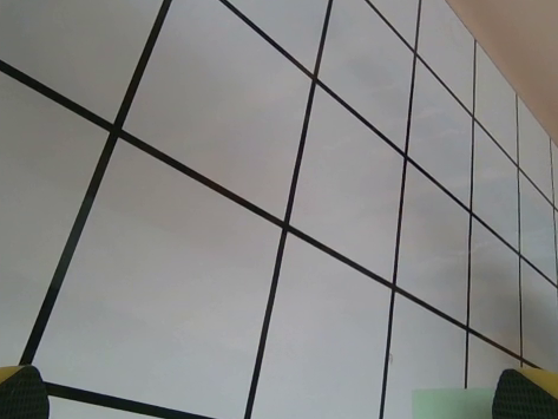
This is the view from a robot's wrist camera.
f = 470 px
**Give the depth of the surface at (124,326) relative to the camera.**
It's roughly 17.7 centimeters from the lens.

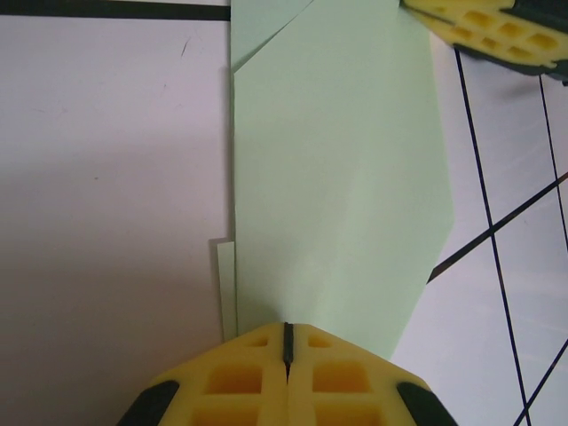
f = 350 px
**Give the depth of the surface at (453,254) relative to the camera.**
It's roughly 15.1 centimeters from the lens.

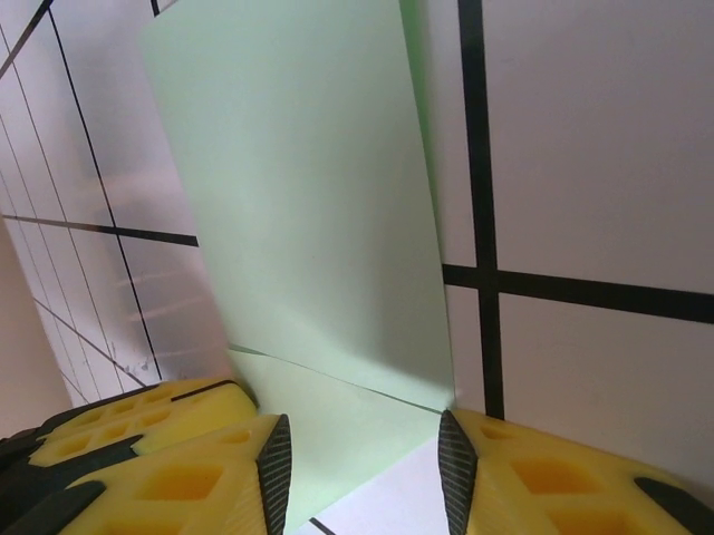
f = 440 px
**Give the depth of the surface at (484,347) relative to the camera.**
It's roughly 8.1 centimeters from the lens.

